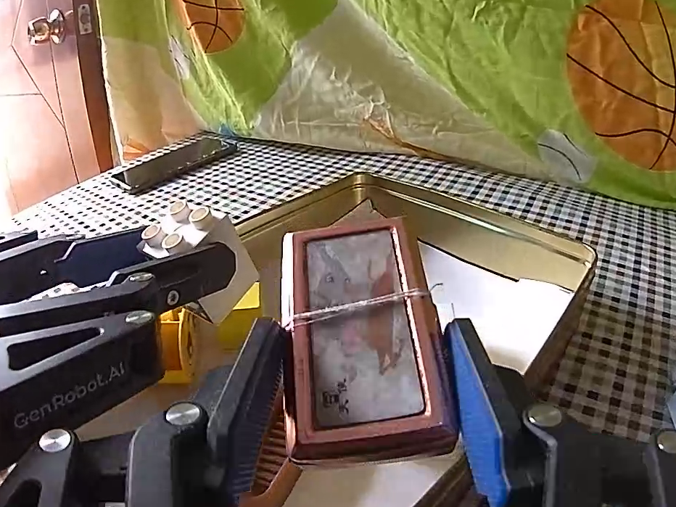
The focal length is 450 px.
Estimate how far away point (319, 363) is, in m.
0.109
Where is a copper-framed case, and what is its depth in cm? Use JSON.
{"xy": [418, 426], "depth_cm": 9.4}
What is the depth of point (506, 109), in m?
0.413
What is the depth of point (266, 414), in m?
0.091
